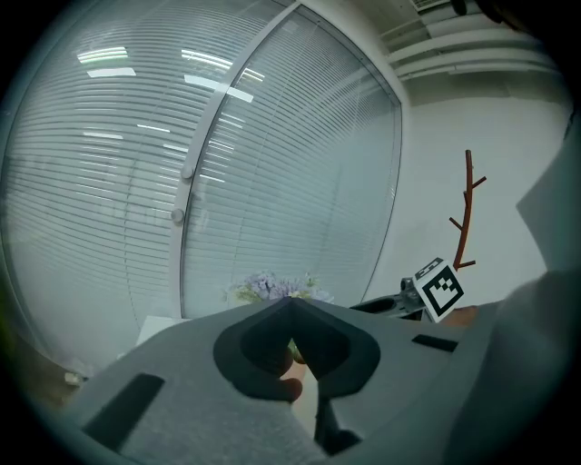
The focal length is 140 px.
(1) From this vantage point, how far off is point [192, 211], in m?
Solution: Roughly 0.32 m.
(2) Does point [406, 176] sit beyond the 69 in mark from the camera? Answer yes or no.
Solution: No
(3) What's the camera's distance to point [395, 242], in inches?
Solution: Depth: 32 in.
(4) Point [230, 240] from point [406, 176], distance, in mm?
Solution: About 1152 mm apart.
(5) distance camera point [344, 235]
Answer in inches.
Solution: Maybe 25 in.
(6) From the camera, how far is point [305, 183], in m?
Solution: 0.47 m, roughly.
